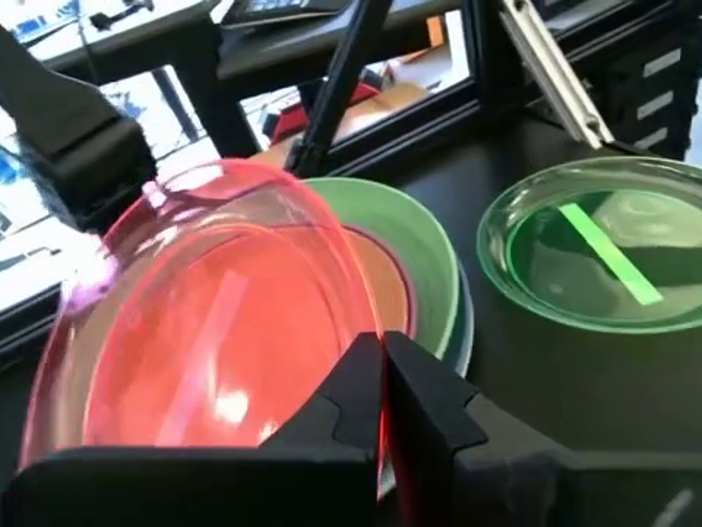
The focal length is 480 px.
Question: quick q: the point at (370, 49) farther from cam than the point at (541, 397)?
Answer: Yes

Question: quick q: the point at (357, 374) farther from cam than the point at (683, 59)?
Answer: No

Question: quick q: the point at (297, 139) farther from cam than the point at (612, 439)?
Answer: Yes

Question: Camera distance of the point at (497, 66)?
Answer: 43.1 cm.

Question: I'm wondering how far the point at (541, 397) is from the point at (683, 59).
Answer: Close to 44.7 cm.

